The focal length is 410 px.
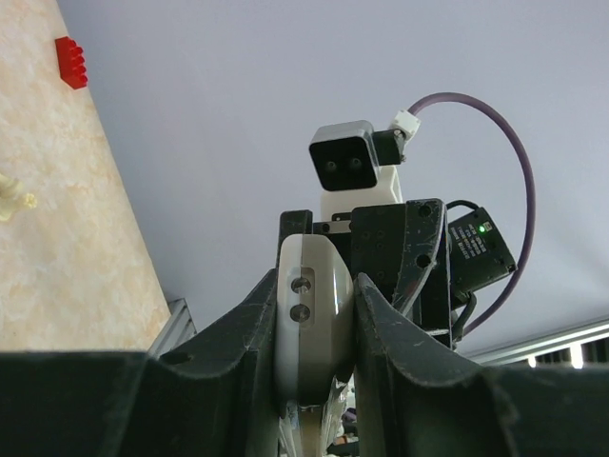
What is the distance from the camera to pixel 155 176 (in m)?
0.743

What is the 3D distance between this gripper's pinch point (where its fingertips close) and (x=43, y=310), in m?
0.392

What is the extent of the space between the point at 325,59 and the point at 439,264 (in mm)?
563

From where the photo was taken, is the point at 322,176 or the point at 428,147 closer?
the point at 322,176

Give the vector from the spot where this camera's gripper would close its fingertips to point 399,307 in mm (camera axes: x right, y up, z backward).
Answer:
(43, -20, -57)

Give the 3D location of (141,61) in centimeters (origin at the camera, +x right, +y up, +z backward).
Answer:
(-27.7, 28.3, -70.1)

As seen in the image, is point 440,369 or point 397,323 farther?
point 397,323

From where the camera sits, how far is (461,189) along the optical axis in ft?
2.533

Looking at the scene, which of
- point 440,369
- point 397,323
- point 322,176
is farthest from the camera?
point 322,176

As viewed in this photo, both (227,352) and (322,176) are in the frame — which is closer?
(227,352)

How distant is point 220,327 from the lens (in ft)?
0.307

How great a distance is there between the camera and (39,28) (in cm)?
56.2

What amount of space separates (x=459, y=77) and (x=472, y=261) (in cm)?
53.3

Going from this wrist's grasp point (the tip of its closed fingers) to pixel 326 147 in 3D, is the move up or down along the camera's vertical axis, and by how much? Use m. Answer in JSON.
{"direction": "up", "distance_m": 0.074}

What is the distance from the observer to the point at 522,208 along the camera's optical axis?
0.783 meters

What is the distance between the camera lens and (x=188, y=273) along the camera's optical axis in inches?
31.09

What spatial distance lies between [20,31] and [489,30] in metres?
0.710

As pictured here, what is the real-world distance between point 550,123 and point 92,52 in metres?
0.820

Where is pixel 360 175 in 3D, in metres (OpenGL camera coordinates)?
(0.038, 0.036, -0.281)

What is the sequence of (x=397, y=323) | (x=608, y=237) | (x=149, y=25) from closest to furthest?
1. (x=397, y=323)
2. (x=149, y=25)
3. (x=608, y=237)

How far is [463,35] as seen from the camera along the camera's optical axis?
0.705 m

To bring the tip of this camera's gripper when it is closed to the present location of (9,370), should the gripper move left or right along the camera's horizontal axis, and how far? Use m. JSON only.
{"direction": "left", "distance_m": 0.029}

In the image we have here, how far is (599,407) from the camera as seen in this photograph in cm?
3.1

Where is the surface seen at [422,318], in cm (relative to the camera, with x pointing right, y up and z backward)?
(7.0, -5.3, -23.9)

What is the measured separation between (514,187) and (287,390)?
793 mm

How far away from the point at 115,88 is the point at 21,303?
0.443 m

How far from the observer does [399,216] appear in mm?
257
